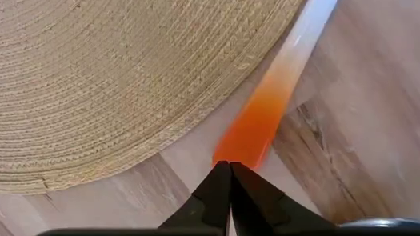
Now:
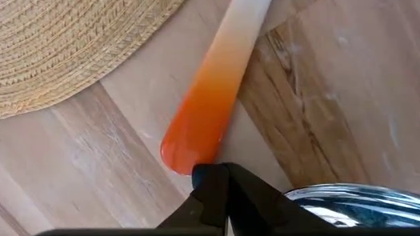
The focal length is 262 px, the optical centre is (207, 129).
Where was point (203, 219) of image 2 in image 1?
on the gripper
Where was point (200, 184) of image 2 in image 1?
on the gripper
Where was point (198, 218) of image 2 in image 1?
on the gripper
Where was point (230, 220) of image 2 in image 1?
on the gripper
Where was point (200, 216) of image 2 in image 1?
on the gripper
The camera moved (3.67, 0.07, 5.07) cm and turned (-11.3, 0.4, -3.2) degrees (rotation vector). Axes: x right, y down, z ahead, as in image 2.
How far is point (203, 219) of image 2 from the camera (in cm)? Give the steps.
In image 1: it moves with the camera, so can't triangulate
Estimated depth ~ 6.1 cm
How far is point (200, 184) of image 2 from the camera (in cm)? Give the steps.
In image 1: it moves with the camera, so can't triangulate
Estimated depth ~ 8.2 cm
